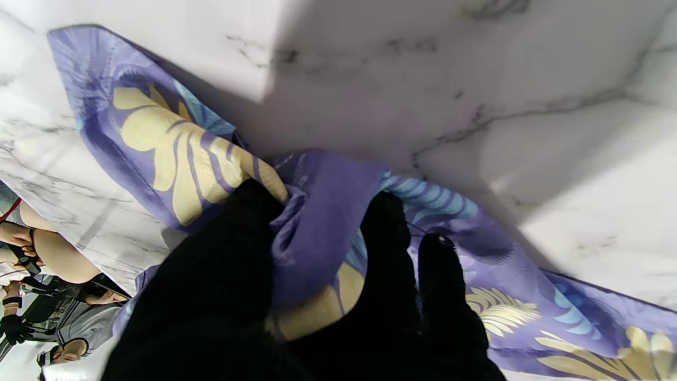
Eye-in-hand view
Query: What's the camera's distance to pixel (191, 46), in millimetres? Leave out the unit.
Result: 92
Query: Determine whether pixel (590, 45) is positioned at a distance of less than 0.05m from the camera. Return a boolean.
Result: false
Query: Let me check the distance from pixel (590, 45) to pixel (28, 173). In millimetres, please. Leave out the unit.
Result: 321
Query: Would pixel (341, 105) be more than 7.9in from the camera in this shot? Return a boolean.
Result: false
